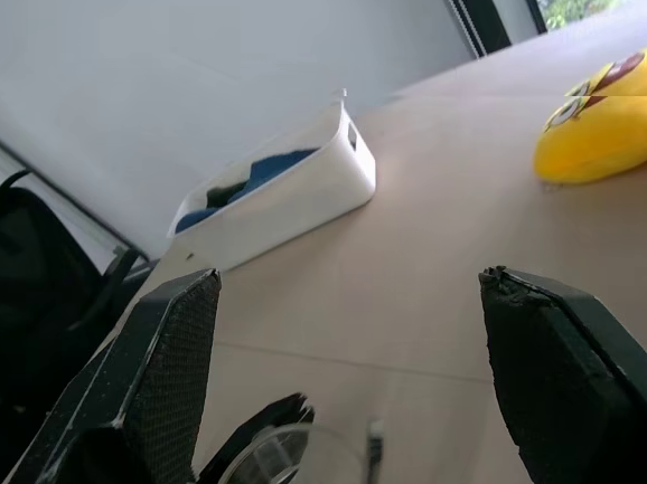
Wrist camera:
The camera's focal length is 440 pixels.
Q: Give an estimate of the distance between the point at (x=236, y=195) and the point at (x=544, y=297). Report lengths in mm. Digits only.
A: 447
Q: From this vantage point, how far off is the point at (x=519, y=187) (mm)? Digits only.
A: 343
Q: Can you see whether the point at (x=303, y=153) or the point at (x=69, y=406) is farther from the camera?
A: point at (x=303, y=153)
